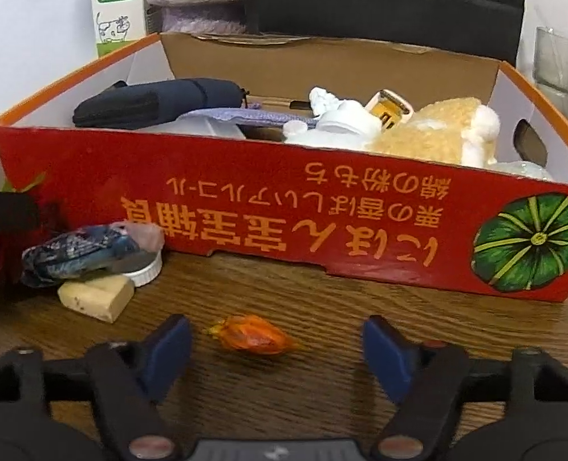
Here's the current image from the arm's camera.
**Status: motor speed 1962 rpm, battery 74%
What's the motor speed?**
1962 rpm

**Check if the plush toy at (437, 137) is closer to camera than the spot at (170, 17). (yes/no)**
yes

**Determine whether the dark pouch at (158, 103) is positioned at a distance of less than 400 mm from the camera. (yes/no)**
yes

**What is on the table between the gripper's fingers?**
It is a small object in a shiny orange wrapper.

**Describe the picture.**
A gripper reaches over a wooden table towards a small orange item, with a red cardboard box full of assorted things behind it and a few small objects to the left.

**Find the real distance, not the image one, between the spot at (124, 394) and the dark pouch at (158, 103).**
about 203 mm

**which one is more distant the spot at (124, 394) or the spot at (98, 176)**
the spot at (98, 176)

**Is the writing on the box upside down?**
Yes, it's upside down.

